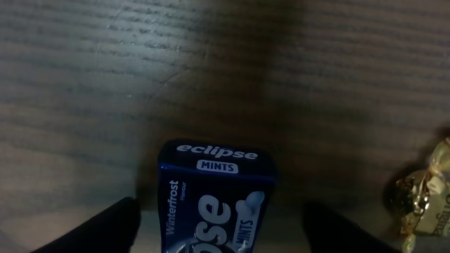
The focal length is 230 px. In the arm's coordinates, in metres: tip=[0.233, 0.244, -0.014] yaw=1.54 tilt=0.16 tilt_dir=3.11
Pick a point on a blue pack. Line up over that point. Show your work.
Blue pack: at (216, 178)
Spot straight below the gripper: (224, 199)
Gap right in the image ≈ -0.003 m
Gap up in the image ≈ 0.023 m
Image right, in the arm's axes = (cos(yaw), sin(yaw)) = (cos(1.54), sin(1.54)) = (0.031, 1.000)
Image up, in the arm's axes = (-sin(yaw), cos(yaw)) = (-1.000, 0.031)
Move = gap right · image right + gap up · image up = -0.003 · (0.031, 1.000) + 0.023 · (-1.000, 0.031) = (-0.023, -0.002) m
Target = tip + move = (0.233, 0.244) + (-0.023, -0.002) = (0.210, 0.242) m
Length of the move = √((-0.023)² + (-0.002)²) = 0.023 m
Already lined up (within 0.02 m)? 0.023 ≥ 0.02, so no
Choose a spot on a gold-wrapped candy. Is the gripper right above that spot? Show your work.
Gold-wrapped candy: at (422, 199)
Spot straight below the gripper: (224, 199)
Gap right in the image ≈ 0.076 m
Gap up in the image ≈ 0.009 m
Image right, in the arm's axes = (cos(yaw), sin(yaw)) = (cos(1.54), sin(1.54)) = (0.031, 1.000)
Image up, in the arm's axes = (-sin(yaw), cos(yaw)) = (-1.000, 0.031)
Move = gap right · image right + gap up · image up = 0.076 · (0.031, 1.000) + 0.009 · (-1.000, 0.031) = (-0.007, 0.076) m
Target = tip + move = (0.233, 0.244) + (-0.007, 0.076) = (0.226, 0.320) m
Length of the move = √((-0.007)² + 0.076²) = 0.076 m
Lined up (within 0.02 m)? 0.076 ≥ 0.02, so no
